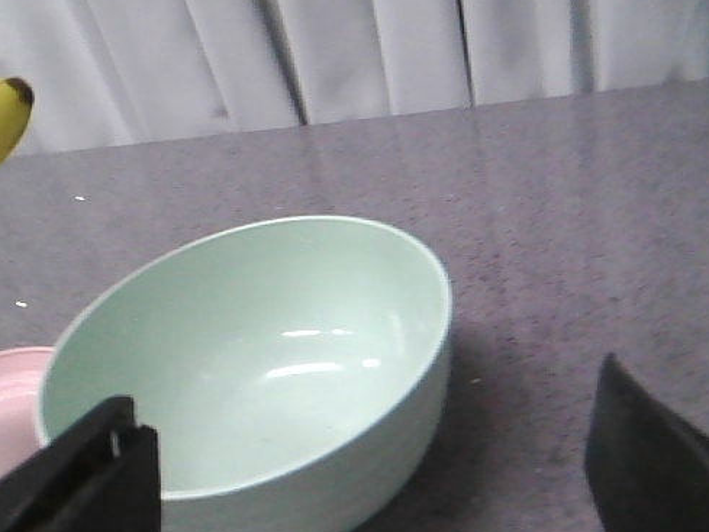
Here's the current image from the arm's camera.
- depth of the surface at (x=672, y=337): 41.2 cm
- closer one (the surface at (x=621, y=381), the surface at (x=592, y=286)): The surface at (x=621, y=381)
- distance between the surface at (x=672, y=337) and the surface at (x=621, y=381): 33.2 cm
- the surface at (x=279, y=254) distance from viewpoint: 42.4 cm
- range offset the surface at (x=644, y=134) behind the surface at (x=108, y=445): 53.0 cm
